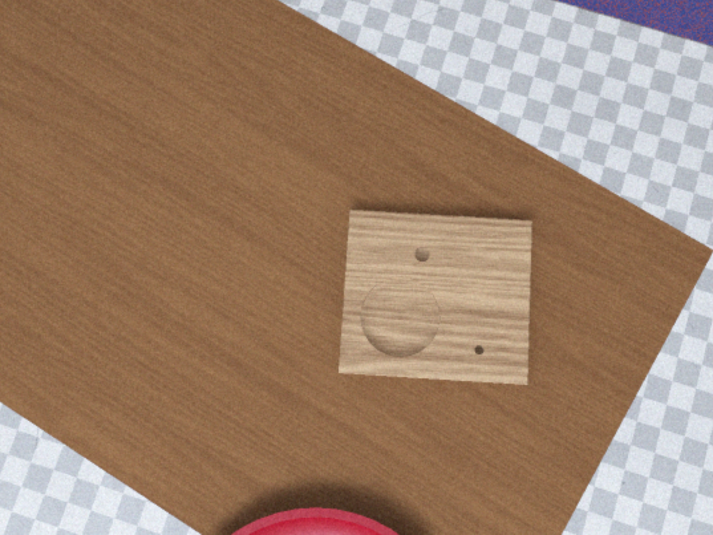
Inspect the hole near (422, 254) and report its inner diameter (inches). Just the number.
0.4

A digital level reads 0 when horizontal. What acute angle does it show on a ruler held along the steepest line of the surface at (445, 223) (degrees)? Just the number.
0

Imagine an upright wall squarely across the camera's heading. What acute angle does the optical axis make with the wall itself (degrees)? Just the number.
7

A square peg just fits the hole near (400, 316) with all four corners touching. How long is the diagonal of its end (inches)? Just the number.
1.9

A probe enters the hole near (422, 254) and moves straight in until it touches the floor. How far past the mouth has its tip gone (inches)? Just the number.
0.2

